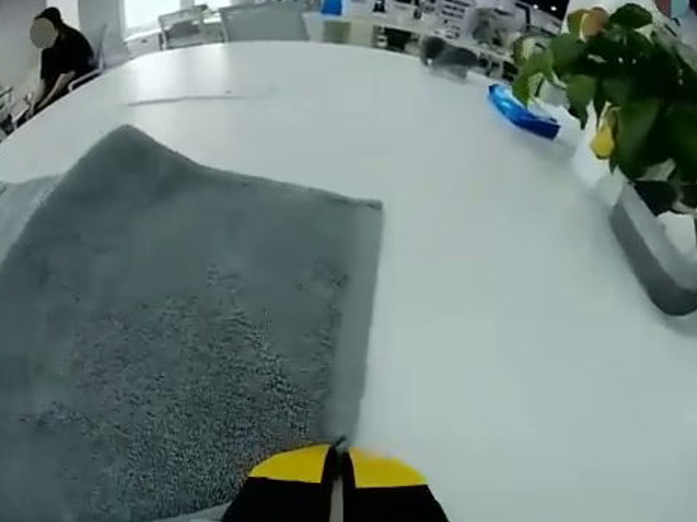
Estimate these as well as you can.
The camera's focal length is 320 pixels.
Question: How far from the camera would you say the surface at (157, 295) is?
Answer: From the viewpoint of this photo, the surface at (157, 295) is 12.4 cm away.

Question: how far is it the surface at (109, 432) to the surface at (157, 295)
Answer: Measured point to point, the surface at (109, 432) and the surface at (157, 295) are 6.5 cm apart.

Question: Measure how far the surface at (291, 379) and the surface at (210, 328) are from each other.
Answer: Straight-line distance, the surface at (291, 379) to the surface at (210, 328): 4.0 cm.

Question: What is the distance between the camera and the surface at (548, 465)?
Answer: The photo places the surface at (548, 465) at a depth of 9.5 cm.

